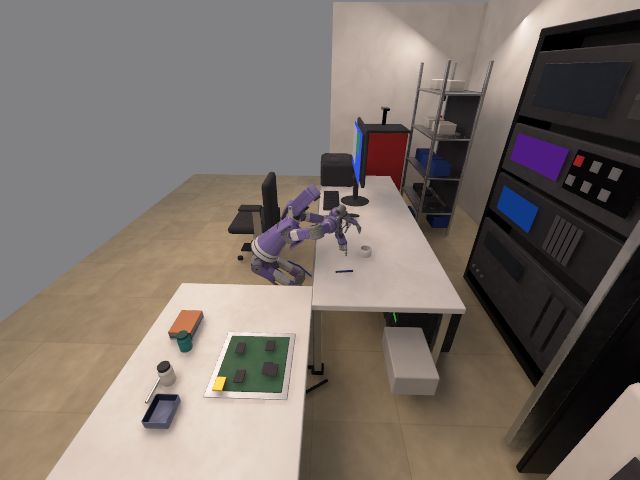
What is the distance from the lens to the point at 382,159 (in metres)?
4.479

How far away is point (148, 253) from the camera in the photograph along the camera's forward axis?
3.810 m

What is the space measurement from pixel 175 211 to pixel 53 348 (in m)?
2.825

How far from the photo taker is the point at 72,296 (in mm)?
3079

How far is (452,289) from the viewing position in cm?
208.0

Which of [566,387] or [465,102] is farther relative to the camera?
[465,102]

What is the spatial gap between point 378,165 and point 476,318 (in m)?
2.630

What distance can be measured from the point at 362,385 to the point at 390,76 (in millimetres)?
4823

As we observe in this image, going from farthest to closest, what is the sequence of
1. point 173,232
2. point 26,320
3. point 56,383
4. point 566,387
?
point 173,232 > point 26,320 > point 56,383 > point 566,387

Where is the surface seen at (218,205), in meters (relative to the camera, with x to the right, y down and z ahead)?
(-1.805, -0.613, 5.176)

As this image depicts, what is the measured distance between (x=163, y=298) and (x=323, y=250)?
1.840 m

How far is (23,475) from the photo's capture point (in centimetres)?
172.3

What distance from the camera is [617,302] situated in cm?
124.9

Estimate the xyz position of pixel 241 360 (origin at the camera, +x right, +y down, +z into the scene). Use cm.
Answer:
(-41.7, 63.9, 154.4)

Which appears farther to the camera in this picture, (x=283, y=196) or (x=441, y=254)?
(x=283, y=196)

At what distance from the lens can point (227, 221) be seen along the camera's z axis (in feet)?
15.197

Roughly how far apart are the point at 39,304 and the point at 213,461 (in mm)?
3050

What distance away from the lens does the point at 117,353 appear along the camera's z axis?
2467 mm

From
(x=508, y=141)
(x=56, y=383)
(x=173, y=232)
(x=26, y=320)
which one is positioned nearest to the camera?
(x=56, y=383)

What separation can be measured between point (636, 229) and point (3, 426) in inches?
144.79

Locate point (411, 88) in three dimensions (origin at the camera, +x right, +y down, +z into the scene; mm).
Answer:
(1579, -2615, 5025)

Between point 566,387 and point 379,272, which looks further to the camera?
point 379,272

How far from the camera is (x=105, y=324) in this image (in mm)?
2746
